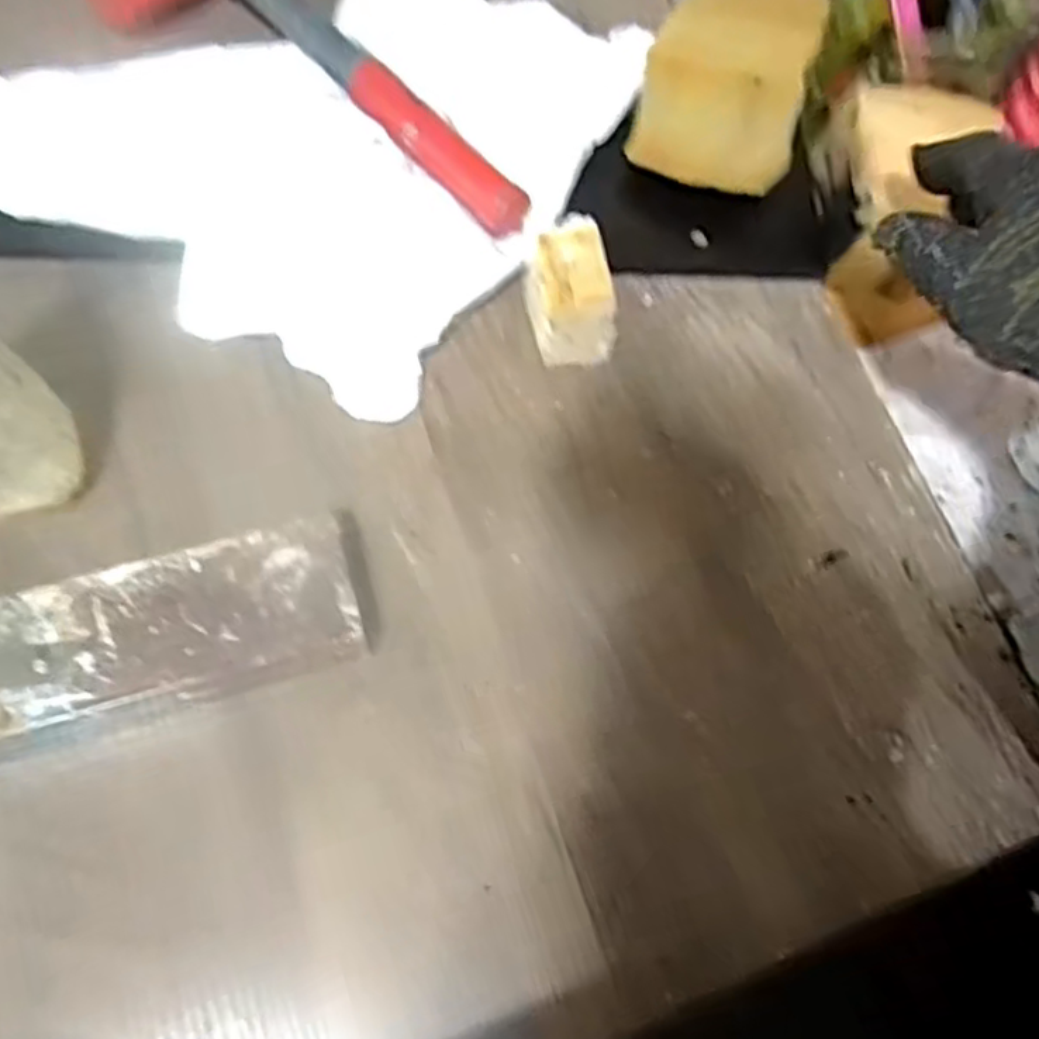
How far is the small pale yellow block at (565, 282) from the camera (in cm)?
42.3
